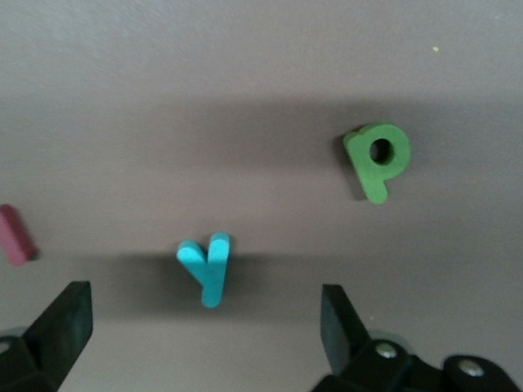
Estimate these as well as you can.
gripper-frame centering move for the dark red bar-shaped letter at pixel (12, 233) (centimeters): left 8.9 and up 2.1
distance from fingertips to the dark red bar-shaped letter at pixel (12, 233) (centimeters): 9.3
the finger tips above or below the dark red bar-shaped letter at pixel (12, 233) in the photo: below
